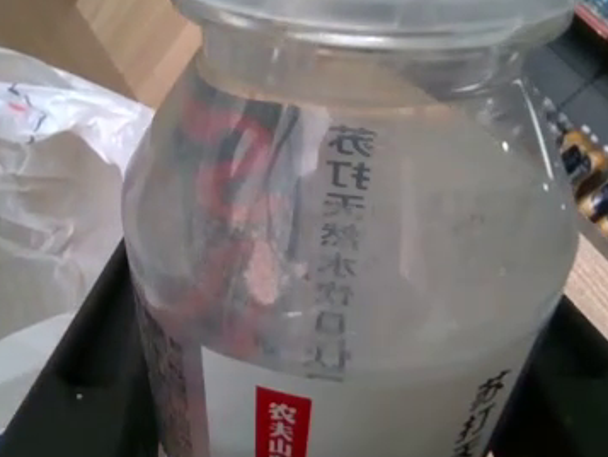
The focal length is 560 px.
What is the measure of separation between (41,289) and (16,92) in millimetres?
130

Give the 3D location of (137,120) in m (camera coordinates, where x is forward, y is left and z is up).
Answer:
(0.344, 0.106, 0.068)

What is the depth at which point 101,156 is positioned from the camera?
13.93 inches

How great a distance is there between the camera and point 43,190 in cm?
39.3

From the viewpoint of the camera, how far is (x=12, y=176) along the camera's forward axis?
0.373m

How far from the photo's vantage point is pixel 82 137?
13.97 inches

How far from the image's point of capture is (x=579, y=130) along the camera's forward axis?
1.745m

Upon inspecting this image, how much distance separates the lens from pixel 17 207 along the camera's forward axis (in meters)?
0.376

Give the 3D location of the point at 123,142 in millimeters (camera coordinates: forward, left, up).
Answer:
(343, 114, 54)

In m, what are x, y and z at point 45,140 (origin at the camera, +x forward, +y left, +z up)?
(0.375, 0.181, 0.061)

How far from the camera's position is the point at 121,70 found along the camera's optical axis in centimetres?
65.3

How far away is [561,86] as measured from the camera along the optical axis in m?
1.882

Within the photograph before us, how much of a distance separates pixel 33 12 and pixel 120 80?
0.398 feet

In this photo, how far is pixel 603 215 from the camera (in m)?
1.712
